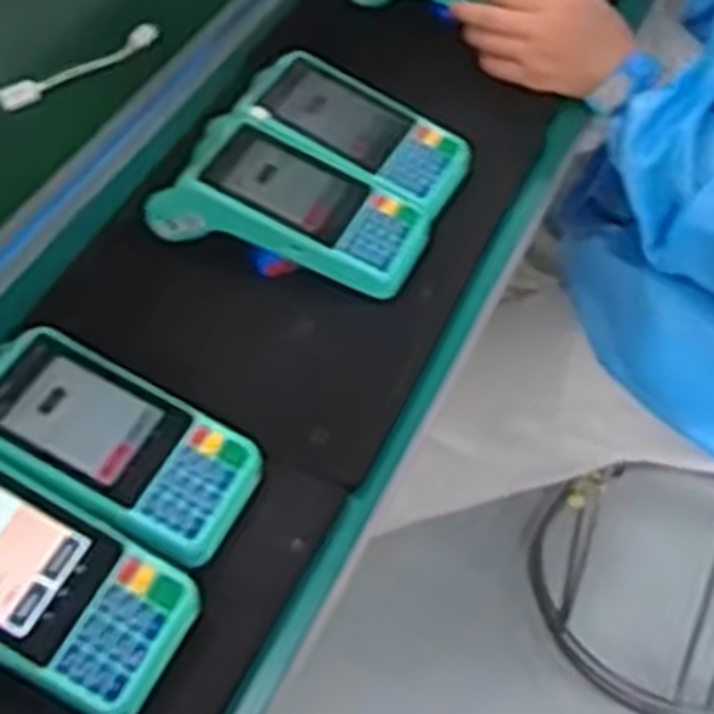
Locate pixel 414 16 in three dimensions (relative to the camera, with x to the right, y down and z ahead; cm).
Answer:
(4.8, -28.7, 96.7)

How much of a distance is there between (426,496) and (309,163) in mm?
494

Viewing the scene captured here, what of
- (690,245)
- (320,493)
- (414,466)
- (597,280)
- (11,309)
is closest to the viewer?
(320,493)

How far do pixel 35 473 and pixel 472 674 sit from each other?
95.4 cm

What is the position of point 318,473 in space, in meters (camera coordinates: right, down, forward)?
(-0.021, 0.064, 0.655)

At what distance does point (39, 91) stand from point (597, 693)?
0.974 metres

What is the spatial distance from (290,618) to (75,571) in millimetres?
109

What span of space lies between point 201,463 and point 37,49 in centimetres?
88.1

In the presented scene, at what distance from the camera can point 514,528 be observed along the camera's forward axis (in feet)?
4.846

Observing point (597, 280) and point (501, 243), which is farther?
point (597, 280)

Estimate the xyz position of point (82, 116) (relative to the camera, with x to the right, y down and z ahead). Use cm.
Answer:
(-22.6, -19.9, 95.2)

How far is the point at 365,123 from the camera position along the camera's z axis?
0.807 metres

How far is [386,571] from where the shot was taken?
1448 millimetres

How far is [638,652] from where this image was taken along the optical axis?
1.435 meters

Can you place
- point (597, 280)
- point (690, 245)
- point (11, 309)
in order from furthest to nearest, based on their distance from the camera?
point (597, 280), point (690, 245), point (11, 309)

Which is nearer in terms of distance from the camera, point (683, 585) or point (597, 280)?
point (597, 280)

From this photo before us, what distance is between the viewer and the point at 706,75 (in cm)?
84.9

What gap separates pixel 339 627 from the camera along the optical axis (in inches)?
56.51

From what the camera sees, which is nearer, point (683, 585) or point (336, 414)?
point (336, 414)

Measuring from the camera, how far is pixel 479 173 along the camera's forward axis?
829 mm

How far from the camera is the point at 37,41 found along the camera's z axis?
134.0 centimetres

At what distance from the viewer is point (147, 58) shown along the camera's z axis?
0.974 meters

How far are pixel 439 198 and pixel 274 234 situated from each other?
11.8 cm
